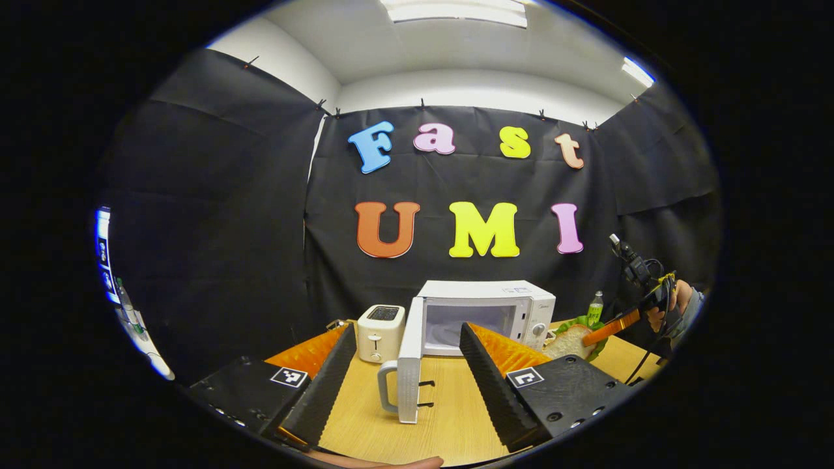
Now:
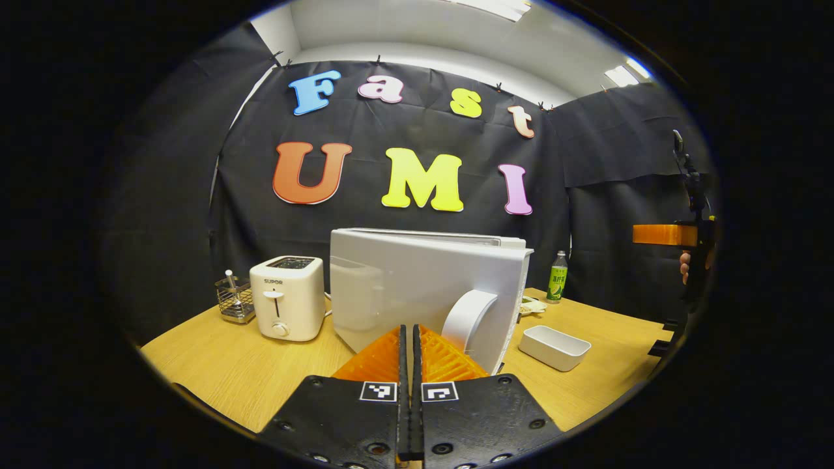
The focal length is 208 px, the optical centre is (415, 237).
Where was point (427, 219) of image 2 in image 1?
[488, 266]
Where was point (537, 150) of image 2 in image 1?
[587, 178]
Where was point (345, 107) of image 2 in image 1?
[405, 162]
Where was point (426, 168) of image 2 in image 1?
[485, 219]
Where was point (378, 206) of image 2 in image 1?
[446, 257]
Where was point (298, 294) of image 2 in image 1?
[390, 337]
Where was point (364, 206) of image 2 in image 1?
[435, 258]
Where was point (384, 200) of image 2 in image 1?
[451, 252]
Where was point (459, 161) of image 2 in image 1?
[514, 208]
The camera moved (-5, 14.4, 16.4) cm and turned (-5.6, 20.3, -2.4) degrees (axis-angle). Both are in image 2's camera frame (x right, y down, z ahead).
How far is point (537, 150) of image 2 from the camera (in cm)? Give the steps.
Same point in image 1: (587, 178)
Lens distortion: too large to triangulate
Depth by eye ≈ 99.7 cm
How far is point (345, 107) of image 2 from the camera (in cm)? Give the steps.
Same point in image 1: (405, 162)
Lens distortion: too large to triangulate
Depth by eye ≈ 75.4 cm
